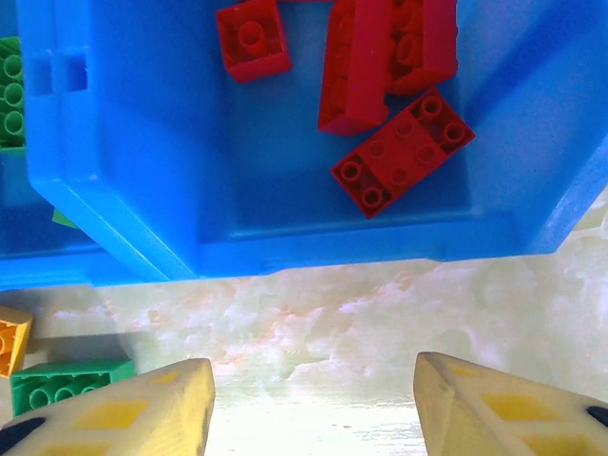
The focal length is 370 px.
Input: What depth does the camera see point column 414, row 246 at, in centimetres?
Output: It's about 14.4cm away.
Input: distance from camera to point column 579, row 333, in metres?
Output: That's 0.185m.
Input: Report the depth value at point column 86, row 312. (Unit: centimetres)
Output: Roughly 22.7cm.
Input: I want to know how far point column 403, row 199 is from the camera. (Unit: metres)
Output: Around 0.195m.
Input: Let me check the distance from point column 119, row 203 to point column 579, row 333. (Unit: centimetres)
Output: 21.7cm or so.
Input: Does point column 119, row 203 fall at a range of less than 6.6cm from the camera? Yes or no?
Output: no
